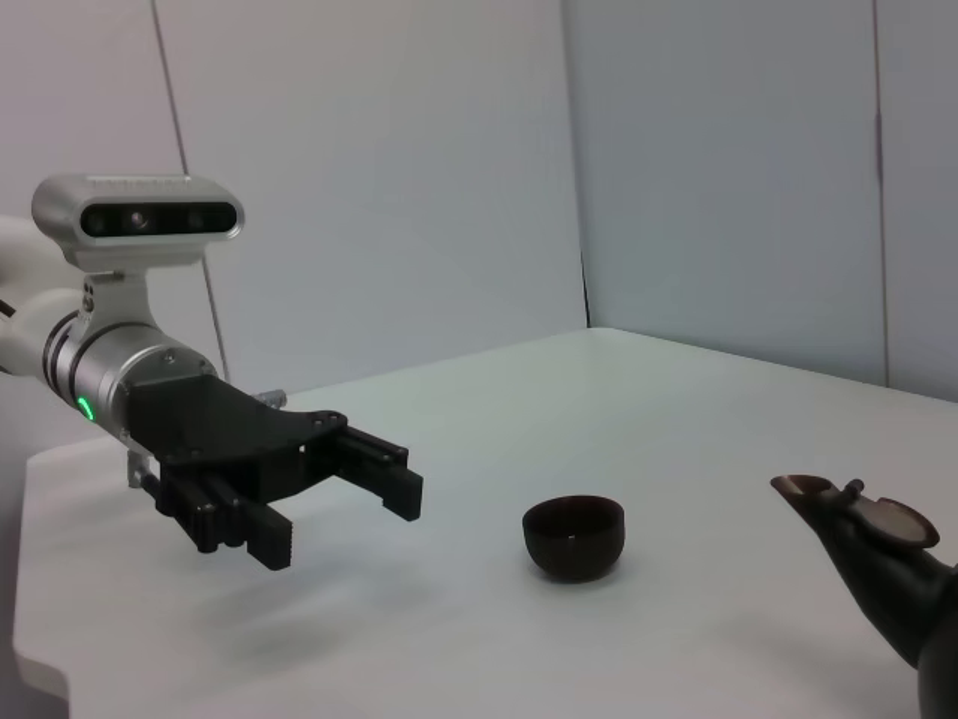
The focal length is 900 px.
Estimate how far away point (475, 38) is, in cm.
91.8
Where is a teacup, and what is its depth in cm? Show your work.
Position in the image: (574, 535)
Edges: (526, 539), (624, 539)
Apparent size = 624 − 526 = 98 px
Actual size ≈ 4.9 cm
Distance = focal length × actual size ÷ apparent size = 900 × 4.9 ÷ 98 = 45.0 cm
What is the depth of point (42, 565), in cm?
54.9
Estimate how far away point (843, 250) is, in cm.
71.4
